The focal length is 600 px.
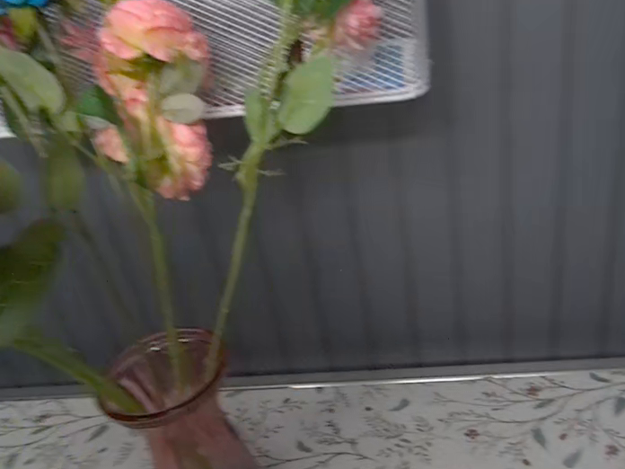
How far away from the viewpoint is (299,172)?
66.4cm

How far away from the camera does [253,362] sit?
80.2cm

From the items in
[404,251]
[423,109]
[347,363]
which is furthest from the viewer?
[347,363]

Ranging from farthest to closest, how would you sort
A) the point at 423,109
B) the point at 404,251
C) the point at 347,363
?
the point at 347,363 > the point at 404,251 > the point at 423,109

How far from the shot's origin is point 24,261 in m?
0.255

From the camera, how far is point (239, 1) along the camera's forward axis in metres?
0.518

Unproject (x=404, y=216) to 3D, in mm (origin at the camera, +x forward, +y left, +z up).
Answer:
(663, -104, 16)

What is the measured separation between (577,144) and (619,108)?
0.159 ft

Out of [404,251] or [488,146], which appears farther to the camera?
[404,251]

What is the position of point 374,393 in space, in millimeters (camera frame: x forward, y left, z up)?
(702, -76, -180)

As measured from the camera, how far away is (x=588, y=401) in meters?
0.621

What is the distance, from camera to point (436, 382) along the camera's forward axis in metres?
0.699

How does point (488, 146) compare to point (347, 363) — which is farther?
point (347, 363)

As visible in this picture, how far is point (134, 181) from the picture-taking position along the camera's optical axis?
1.512 feet

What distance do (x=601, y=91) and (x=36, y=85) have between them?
476 mm

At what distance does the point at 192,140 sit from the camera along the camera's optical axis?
1.503 ft

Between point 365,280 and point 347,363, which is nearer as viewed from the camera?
point 365,280

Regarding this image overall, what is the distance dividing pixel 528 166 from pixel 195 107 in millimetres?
345

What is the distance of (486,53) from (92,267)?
0.516 meters

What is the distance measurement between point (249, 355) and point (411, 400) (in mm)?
231

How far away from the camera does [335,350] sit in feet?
2.522

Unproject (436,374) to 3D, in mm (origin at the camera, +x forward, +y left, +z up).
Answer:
(707, -153, -160)

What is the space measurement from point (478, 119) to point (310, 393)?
357 mm
